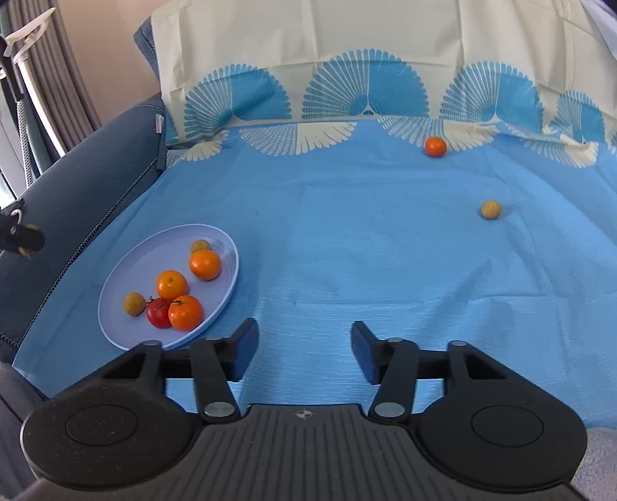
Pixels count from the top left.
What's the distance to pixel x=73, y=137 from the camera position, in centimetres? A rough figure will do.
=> Around 70 centimetres.
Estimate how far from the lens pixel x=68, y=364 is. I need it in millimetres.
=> About 254 millimetres from the camera.
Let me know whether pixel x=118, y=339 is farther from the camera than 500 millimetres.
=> No.
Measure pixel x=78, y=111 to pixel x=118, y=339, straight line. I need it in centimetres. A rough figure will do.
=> Estimated: 98 centimetres.
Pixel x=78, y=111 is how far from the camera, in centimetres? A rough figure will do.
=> 70 centimetres or so.
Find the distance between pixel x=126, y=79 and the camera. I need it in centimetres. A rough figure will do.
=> The camera is 71 centimetres from pixel x=126, y=79.
